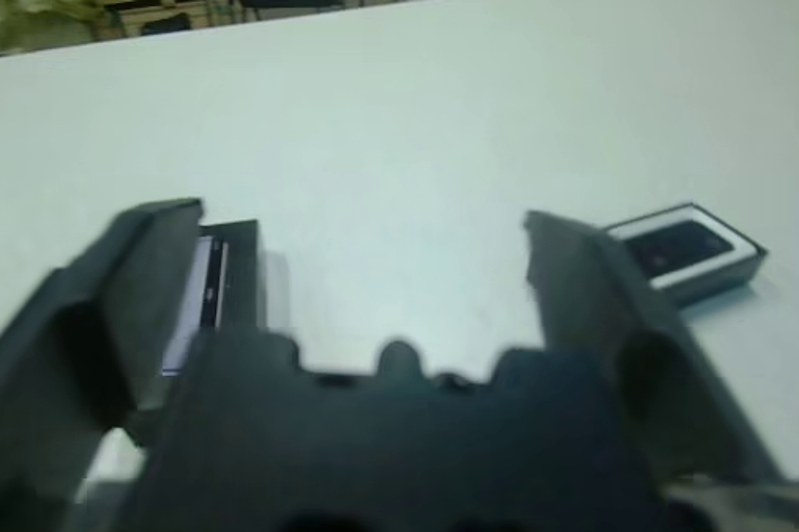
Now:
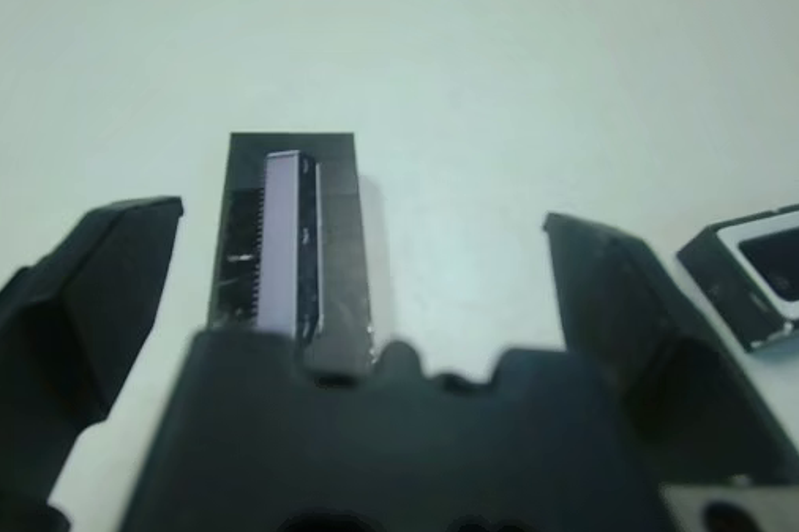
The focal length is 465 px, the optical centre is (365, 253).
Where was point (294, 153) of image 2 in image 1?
[208, 238]
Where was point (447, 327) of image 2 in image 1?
[336, 356]
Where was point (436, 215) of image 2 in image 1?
[332, 274]
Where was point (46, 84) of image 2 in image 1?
[30, 221]
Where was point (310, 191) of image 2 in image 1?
[217, 263]
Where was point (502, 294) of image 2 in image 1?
[383, 325]
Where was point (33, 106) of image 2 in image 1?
[19, 238]
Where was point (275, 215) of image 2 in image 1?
[188, 282]
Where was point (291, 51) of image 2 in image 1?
[224, 172]
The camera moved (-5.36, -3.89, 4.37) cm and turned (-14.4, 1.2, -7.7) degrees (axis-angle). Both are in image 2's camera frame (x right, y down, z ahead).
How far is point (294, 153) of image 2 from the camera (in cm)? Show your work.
Same point in image 1: (208, 238)
Lens distortion: small
With the camera's turn undone = (208, 238) rotated by (14.4, -1.2, 7.7) degrees = (201, 94)
Parallax in x = 201 - 294 = -93 px
Pixels from centre = 201 - 365 = -164 px
Depth = (focal length * move right - pixels from centre * move ahead) / parallax = (465 * (-5.36) - (-164) * 4.37) / (-93) = (-2492.4 - (-716.68)) / (-93) = -1775.72 / (-93) = 19.1 cm
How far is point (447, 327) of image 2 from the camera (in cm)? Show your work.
Same point in image 1: (336, 356)
Lens distortion: small
With the camera's turn undone = (336, 356) rotated by (14.4, -1.2, 7.7) degrees = (321, 233)
Parallax in x = 321 - 447 = -126 px
Pixels from centre = 321 - 365 = -44 px
Depth = (focal length * move right - pixels from centre * move ahead) / parallax = (465 * (-5.36) - (-44) * 4.37) / (-126) = (-2492.4 - (-192.28)) / (-126) = -2300.12 / (-126) = 18.3 cm
